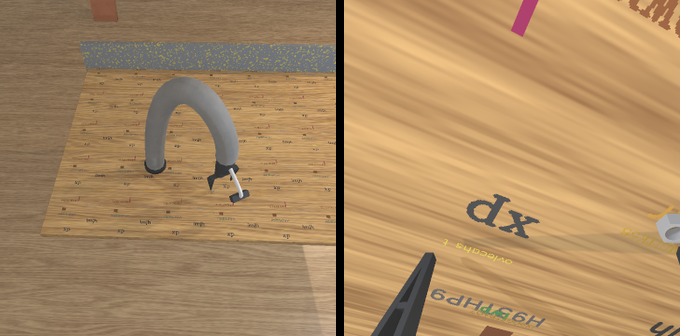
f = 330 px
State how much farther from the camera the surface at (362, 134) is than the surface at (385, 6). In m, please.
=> 0.023 meters.
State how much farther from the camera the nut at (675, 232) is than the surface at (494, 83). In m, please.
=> 0.023 meters.
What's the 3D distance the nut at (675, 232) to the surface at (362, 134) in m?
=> 0.107 meters.
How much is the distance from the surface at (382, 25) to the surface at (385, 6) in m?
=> 0.005 meters.
